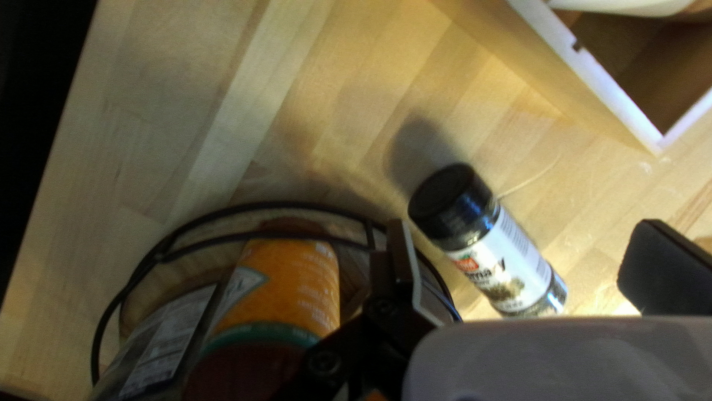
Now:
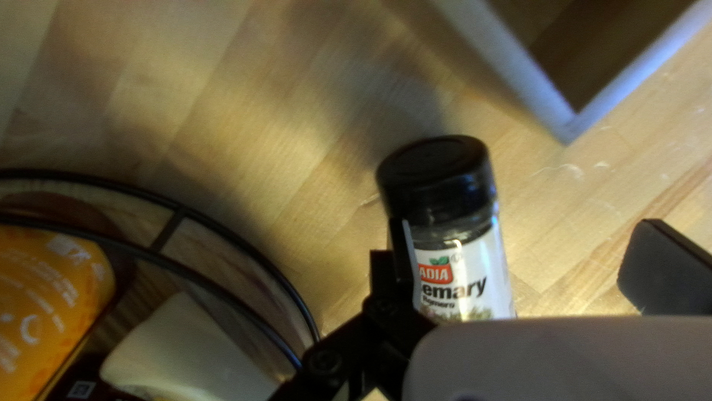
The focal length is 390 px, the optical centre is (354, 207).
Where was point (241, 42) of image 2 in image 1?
[406, 101]
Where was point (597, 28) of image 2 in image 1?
[666, 74]
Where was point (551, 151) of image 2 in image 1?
[626, 154]
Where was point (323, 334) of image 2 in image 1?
[451, 308]
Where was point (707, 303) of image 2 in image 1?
on the gripper
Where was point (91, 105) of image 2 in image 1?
[302, 153]
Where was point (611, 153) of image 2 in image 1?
[672, 151]
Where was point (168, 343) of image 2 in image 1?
hidden
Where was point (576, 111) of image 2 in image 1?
[663, 134]
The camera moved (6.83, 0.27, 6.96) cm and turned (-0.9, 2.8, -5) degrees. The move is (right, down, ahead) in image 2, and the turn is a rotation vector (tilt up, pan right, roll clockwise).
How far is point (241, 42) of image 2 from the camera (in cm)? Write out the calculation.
Same point in image 1: (406, 101)
Lens distortion: small
Without the rotation = (406, 101) rotated by (0.9, -2.8, 5) degrees = (396, 99)
Shift in x = 396 − 241 = 155 px
Pixels from centre = 396 − 354 = 42 px
Depth = (focal length × move right − pixels from centre × move ahead) ÷ shift = (390 × 6.83 − 42 × 6.96) ÷ 155 = (2663.7 − 292.32) ÷ 155 = 2371.38 ÷ 155 = 15.3 cm
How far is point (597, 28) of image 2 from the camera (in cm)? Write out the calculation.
Same point in image 1: (666, 74)
Lens distortion: small
Without the rotation = (666, 74) rotated by (0.9, -2.8, 5) degrees = (647, 98)
Shift in y = 98 − 28 = 70 px
Pixels from centre = 98 − 207 = -109 px
Depth = (focal length × move down − pixels from centre × move ahead) ÷ shift = (390 × 0.27 − (-109) × 6.96) ÷ 70 = (105.3 − (-758.64)) ÷ 70 = 863.94 ÷ 70 = 12.3 cm
